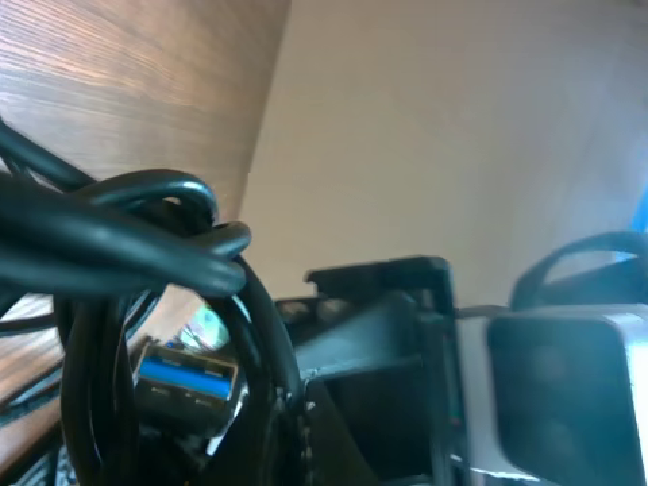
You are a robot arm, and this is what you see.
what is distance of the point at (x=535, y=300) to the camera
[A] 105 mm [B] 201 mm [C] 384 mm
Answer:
B
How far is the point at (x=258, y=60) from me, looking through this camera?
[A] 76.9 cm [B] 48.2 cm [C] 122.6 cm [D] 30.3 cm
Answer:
A
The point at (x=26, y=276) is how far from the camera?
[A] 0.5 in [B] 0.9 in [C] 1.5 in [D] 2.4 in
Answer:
D
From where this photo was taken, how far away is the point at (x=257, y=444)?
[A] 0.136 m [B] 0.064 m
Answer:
B
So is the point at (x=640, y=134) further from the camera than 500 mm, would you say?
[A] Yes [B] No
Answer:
A
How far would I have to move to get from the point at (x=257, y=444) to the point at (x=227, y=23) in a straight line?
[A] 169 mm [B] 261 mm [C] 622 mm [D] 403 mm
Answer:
C
